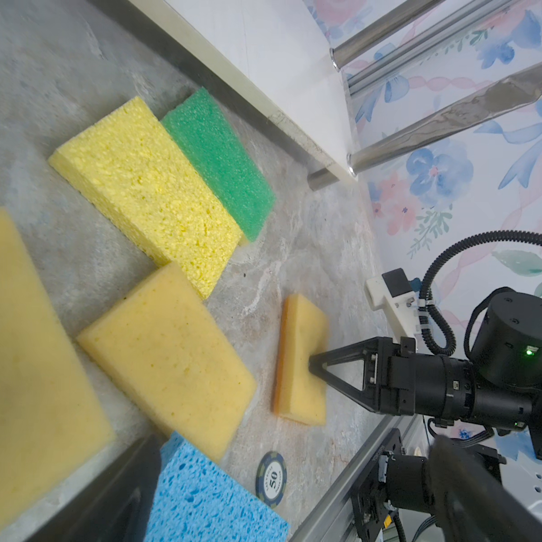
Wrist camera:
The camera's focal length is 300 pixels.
Bucketing x into two bins where bin 0 is the right half, which does the pale yellow sponge at (124, 162) fall in, column 0 or column 1?
A: column 0
B: column 1
Answer: B
Would you need to add to the pale yellow sponge at (124, 162)'s x-coordinate to reach the centre's x?
A: no
B: yes
Answer: B
